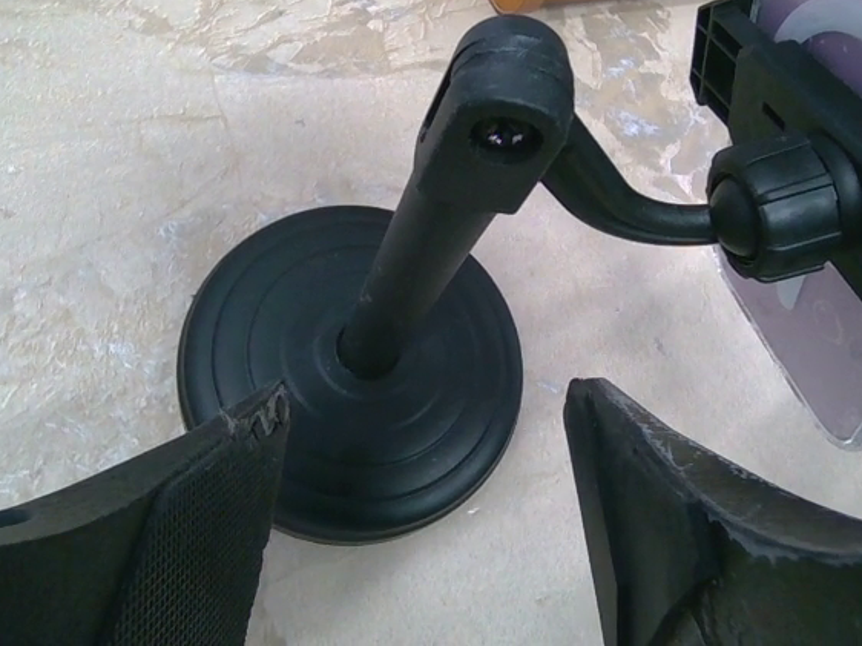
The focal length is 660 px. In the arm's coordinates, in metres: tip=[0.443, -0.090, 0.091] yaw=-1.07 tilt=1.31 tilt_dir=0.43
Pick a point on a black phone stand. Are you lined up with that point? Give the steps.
Black phone stand: pixel (353, 370)
Where the gripper would land if it went straight down: (392, 453)
Gap right in the picture ≈ -0.015 m
Gap up in the picture ≈ 0.023 m
Picture right, in the arm's axes = (cos(yaw), sin(yaw)) = (cos(-1.07), sin(-1.07)) = (0.480, -0.877)
Picture up, in the arm's axes = (-sin(yaw), cos(yaw)) = (0.877, 0.480)
Move = gap right * picture right + gap up * picture up = -0.015 * (0.480, -0.877) + 0.023 * (0.877, 0.480) = (0.013, 0.024) m
New position = tip + move = (0.443, -0.090) + (0.013, 0.024) = (0.456, -0.066) m
Distance to move = sqrt(0.013^2 + 0.024^2) = 0.027 m
Lined up (within 0.02 m)? 0.027 >= 0.02, so no
